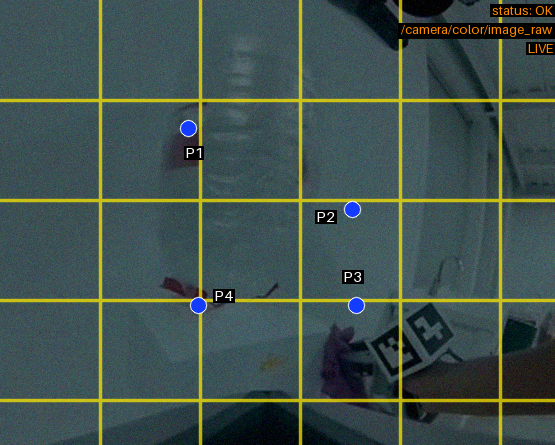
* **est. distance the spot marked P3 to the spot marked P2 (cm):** 42.3
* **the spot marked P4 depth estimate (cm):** 39.1
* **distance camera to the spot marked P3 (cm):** 110.6
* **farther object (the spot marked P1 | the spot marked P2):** spot marked P2
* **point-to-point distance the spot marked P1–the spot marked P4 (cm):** 27.5
